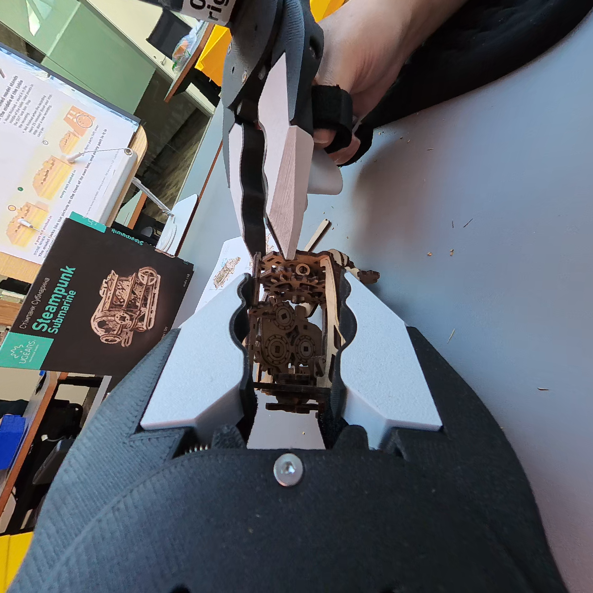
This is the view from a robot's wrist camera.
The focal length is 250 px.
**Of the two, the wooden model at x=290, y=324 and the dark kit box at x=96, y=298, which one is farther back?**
the dark kit box

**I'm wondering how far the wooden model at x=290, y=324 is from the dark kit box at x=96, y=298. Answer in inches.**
12.9 inches

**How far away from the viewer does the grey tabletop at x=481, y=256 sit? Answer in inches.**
5.6 inches

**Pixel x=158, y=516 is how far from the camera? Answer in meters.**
0.044 meters

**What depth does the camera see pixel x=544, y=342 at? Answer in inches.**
4.5 inches

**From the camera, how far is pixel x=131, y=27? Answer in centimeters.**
324.8 centimeters

